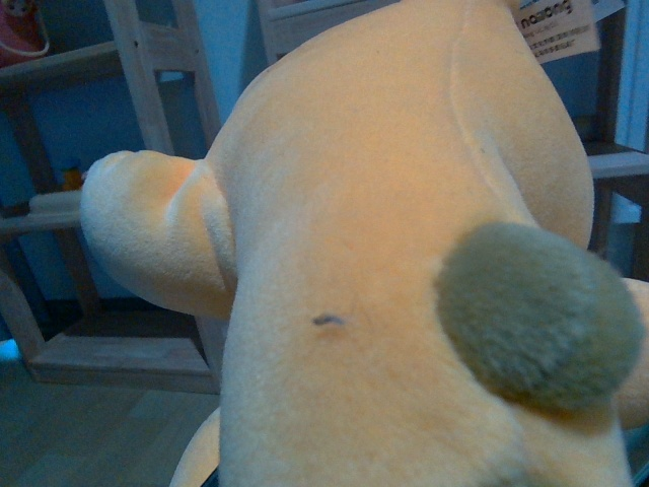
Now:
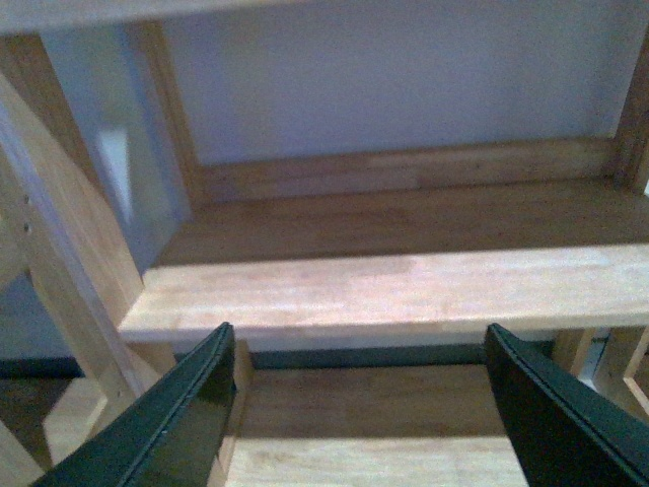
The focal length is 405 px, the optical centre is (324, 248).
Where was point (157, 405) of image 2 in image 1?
on the gripper
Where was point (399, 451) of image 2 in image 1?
out of view
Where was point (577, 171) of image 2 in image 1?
out of view
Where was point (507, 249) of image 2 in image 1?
out of view
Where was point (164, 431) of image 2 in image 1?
on the gripper
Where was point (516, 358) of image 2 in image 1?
on the gripper
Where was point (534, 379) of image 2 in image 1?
on the gripper
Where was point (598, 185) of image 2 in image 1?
out of view
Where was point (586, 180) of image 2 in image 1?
out of view
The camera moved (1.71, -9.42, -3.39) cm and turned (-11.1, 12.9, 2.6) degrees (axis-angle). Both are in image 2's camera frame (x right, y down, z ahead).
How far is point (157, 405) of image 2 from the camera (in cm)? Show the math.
Match in image 1: it moves with the camera, so can't triangulate
Depth by eye ≈ 7.2 cm
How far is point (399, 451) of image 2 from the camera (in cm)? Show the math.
Match in image 1: out of view, so can't triangulate
Depth by eye ≈ 68.3 cm
